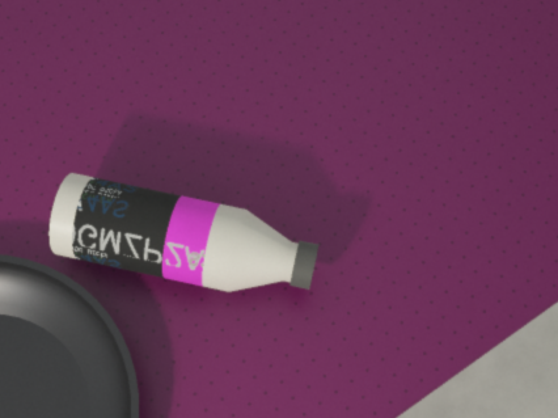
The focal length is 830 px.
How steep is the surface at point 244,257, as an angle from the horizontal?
34°
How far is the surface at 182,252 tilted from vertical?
54°
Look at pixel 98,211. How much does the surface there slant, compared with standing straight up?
84°
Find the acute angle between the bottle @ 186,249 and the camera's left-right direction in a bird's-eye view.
12°
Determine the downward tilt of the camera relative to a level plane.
68°
